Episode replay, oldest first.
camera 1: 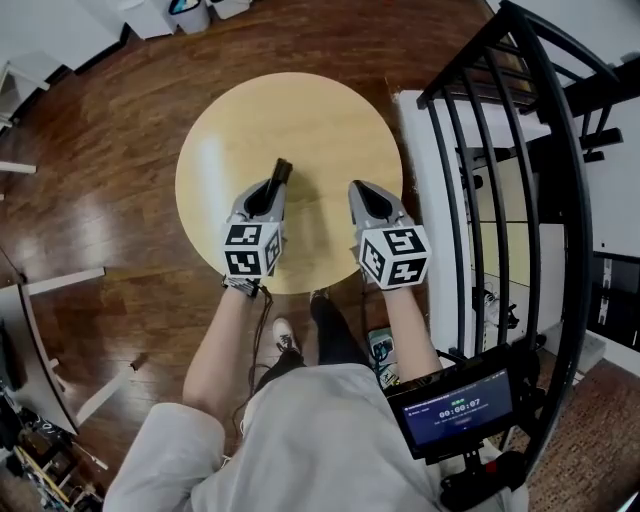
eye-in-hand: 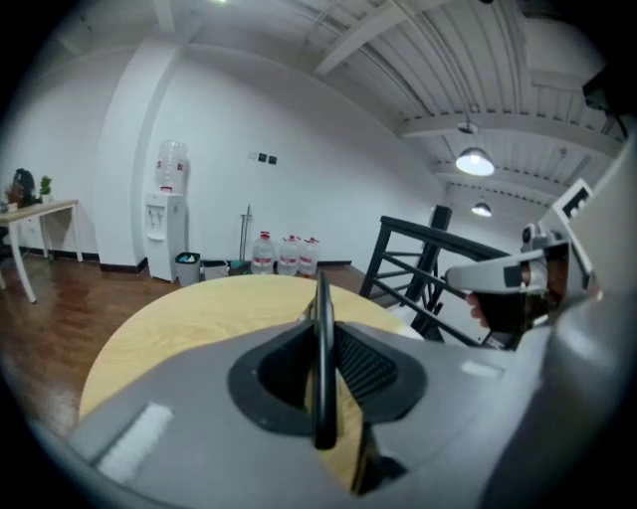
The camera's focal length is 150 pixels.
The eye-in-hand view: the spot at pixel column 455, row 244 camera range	1.8 ft
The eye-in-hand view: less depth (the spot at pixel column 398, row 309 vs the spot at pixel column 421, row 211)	the spot at pixel column 398, row 309
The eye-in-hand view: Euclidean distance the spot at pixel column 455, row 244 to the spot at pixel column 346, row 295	1.8 ft
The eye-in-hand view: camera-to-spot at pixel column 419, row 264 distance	4.6 ft
